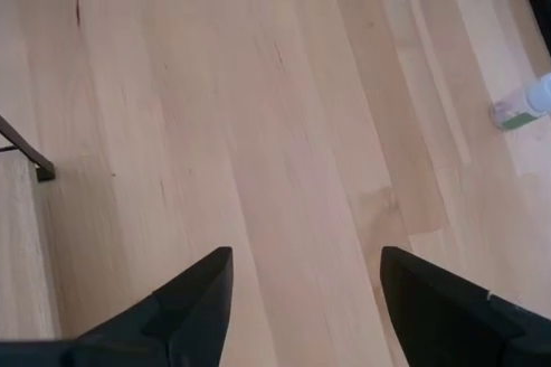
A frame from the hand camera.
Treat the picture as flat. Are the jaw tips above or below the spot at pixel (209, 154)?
below
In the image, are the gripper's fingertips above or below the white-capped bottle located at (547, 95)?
below
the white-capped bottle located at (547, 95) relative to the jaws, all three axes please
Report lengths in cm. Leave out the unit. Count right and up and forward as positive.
23.4, 3.2, 23.9
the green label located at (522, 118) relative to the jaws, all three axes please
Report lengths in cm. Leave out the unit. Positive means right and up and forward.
23.0, 1.0, 25.8
